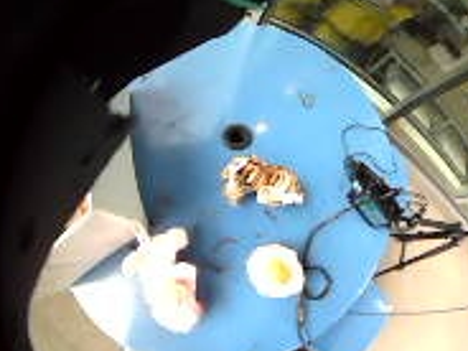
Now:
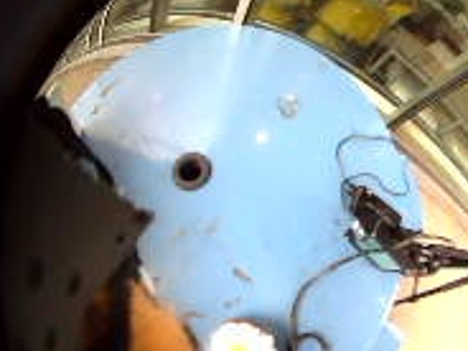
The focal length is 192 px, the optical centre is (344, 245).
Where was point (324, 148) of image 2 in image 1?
[333, 133]
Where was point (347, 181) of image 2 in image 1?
[349, 158]
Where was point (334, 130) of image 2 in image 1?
[340, 120]
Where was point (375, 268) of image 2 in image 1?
[368, 225]
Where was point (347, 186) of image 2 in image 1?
[349, 162]
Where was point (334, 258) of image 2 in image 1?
[338, 210]
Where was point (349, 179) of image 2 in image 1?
[351, 156]
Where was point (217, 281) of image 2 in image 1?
[249, 215]
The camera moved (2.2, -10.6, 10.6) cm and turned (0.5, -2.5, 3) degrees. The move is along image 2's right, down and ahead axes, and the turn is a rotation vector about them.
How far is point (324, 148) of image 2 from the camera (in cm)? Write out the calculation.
Match in image 1: (333, 133)
Lens distortion: too large to triangulate
Estimated depth ~ 39.3 cm
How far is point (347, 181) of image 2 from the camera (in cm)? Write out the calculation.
Match in image 1: (349, 158)
Lens distortion: too large to triangulate
Estimated depth ~ 42.6 cm
